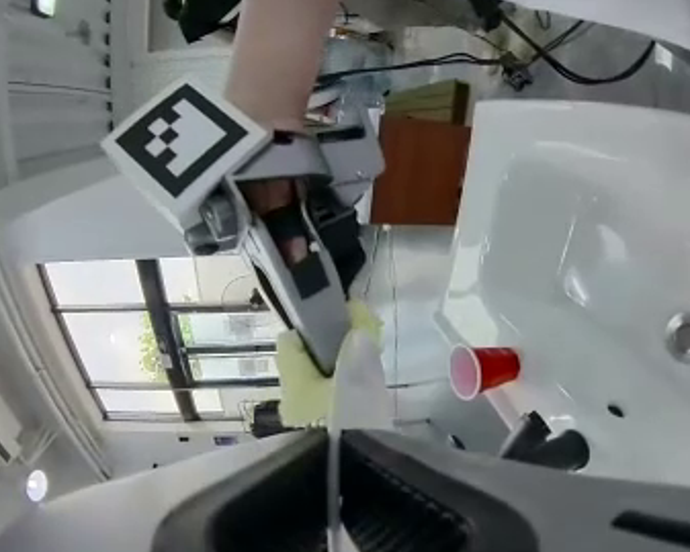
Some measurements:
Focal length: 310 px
Please determine how far apart the red cup located at <484, 373> and the spot at <105, 60> are. Roughly is fine.
I get 4.19 meters.
Is the spot at <551, 340> located more distant from the camera compared to the spot at <105, 60>? True or false?
False.
The spot at <433, 430> or the red cup located at <484, 373>: which one is nearer the camera?
That would be the red cup located at <484, 373>.
camera to the spot at <99, 99> distance pls
Roughly is fine.
Depth: 2.36 meters.
What is the direct line distance between the spot at <433, 430> and the spot at <177, 401>? Roughly is fine.
My estimate is 4.86 meters.
What depth does the camera see the spot at <478, 266> at? Roughly is fine.
0.48 meters.
